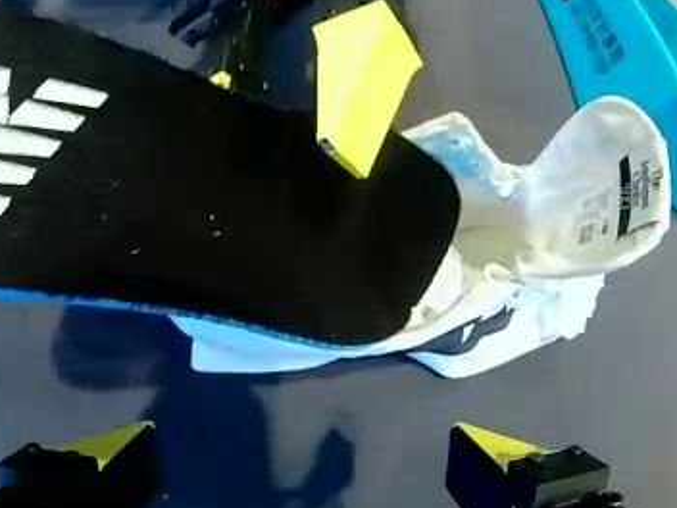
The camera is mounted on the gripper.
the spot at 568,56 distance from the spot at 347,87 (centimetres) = 46.1
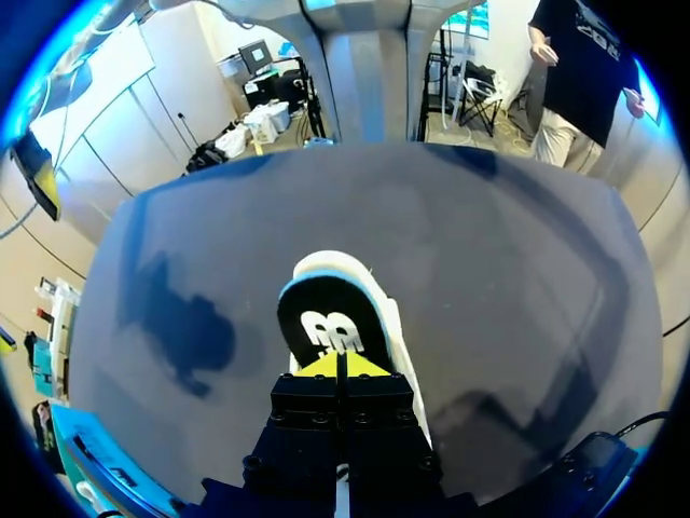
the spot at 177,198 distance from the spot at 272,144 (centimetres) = 175.9
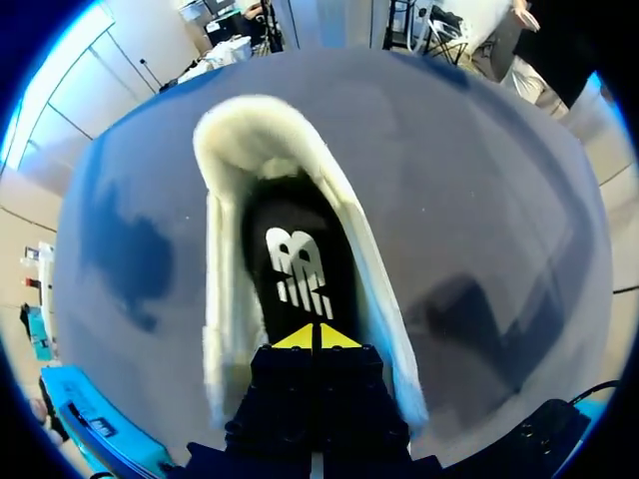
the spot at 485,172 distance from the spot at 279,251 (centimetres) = 22.7
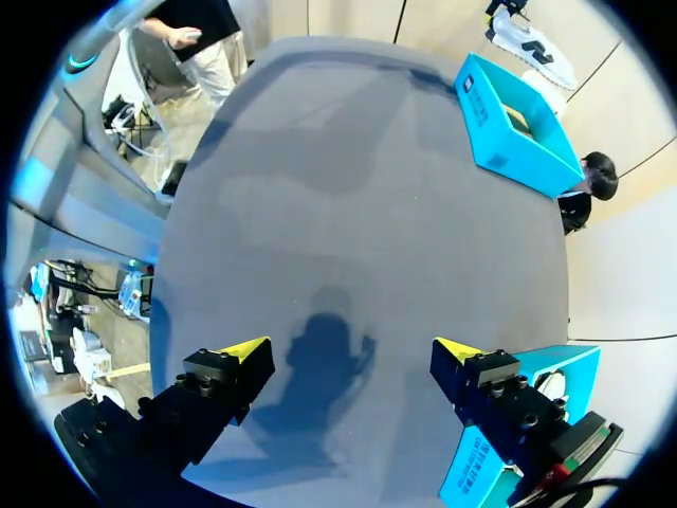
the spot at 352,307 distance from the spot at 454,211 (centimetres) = 25.9
